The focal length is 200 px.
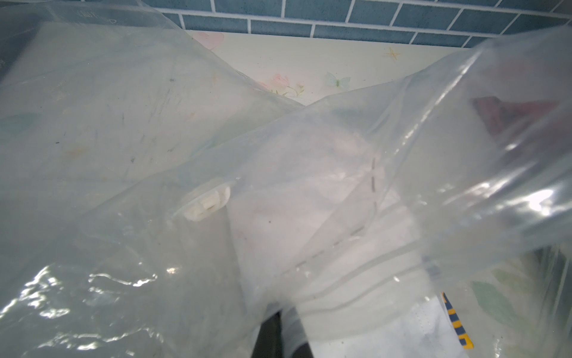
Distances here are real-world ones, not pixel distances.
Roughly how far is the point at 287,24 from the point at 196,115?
25.4cm

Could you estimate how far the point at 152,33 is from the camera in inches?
12.85

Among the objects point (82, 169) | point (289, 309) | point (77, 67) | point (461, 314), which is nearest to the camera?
point (289, 309)

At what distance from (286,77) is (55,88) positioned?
1.012 ft

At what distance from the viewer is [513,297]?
20.2 centimetres

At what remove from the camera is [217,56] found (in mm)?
318

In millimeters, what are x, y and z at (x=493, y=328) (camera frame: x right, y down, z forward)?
(201, 126, 188)

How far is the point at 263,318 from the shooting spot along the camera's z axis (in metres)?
0.166

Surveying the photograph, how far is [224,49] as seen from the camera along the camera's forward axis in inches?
12.87

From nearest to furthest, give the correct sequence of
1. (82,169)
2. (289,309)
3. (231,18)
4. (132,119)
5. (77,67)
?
(289,309) → (82,169) → (132,119) → (77,67) → (231,18)

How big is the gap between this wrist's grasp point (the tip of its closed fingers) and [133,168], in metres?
0.220

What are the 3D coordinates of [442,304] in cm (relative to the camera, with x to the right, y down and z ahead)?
(15.9, 10.9, 19.6)

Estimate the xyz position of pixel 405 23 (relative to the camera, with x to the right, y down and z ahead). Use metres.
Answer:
(0.244, -0.295, 0.388)

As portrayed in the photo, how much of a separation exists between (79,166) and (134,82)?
0.426 ft

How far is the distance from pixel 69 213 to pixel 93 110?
5.07 inches

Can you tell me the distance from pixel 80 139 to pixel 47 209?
0.081 meters

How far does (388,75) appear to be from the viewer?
13.37 inches

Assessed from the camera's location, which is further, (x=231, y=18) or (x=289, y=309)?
(x=231, y=18)

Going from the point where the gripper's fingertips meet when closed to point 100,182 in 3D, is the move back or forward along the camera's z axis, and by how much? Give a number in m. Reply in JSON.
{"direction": "forward", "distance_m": 0.118}

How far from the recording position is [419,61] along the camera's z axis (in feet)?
1.204

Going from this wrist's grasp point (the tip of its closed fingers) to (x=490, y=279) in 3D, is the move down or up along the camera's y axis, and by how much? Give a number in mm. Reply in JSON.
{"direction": "down", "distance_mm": 41}

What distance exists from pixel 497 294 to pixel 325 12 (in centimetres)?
44.9

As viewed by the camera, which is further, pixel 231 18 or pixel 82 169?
pixel 231 18

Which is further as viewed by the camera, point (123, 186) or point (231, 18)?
point (231, 18)

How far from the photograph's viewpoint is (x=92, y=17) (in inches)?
12.47

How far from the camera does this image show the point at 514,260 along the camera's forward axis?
0.219 m

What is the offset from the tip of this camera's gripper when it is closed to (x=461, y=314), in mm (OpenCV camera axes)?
(172, 65, 95)
